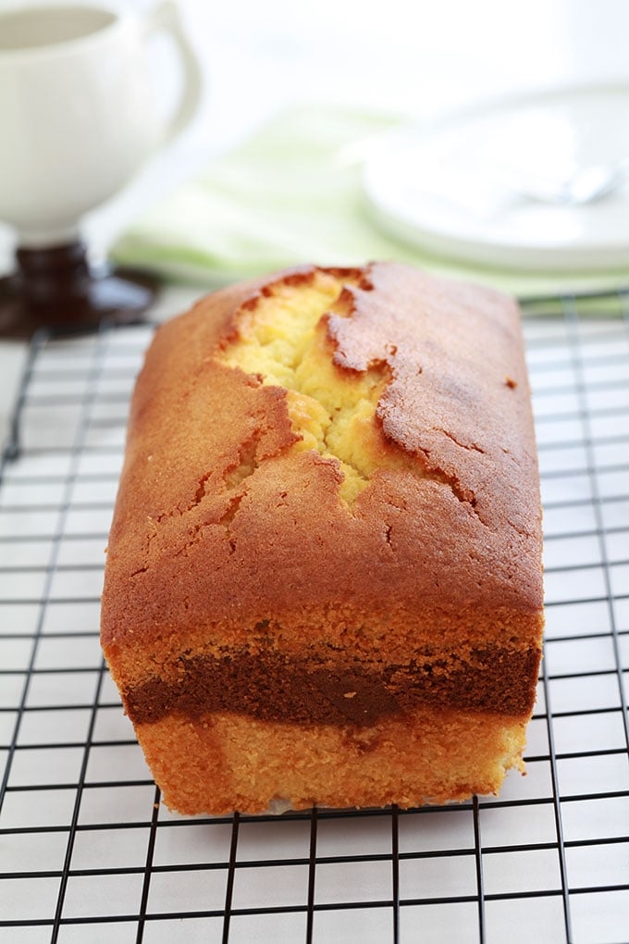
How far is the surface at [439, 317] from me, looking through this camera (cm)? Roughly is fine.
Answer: about 47 cm
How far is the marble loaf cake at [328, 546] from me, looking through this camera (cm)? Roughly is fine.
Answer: about 40 cm
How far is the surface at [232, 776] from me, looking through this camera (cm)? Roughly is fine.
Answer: about 42 cm
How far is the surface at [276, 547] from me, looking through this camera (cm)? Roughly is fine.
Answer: about 40 cm
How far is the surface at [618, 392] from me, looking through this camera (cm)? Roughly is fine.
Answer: about 55 cm
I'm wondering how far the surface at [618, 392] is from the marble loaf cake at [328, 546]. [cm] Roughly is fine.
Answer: about 18 cm
